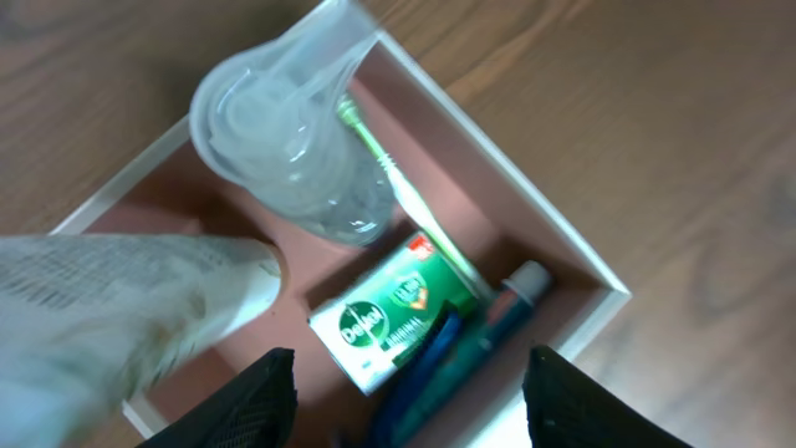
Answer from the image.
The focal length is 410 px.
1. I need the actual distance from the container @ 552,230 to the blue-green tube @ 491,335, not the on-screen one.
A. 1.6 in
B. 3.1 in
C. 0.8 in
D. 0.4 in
B
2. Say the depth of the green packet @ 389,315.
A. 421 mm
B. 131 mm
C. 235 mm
C
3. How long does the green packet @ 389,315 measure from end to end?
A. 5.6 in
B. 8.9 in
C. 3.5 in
C
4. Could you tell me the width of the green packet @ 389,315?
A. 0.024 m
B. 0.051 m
B
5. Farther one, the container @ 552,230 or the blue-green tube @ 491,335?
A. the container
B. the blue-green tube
B
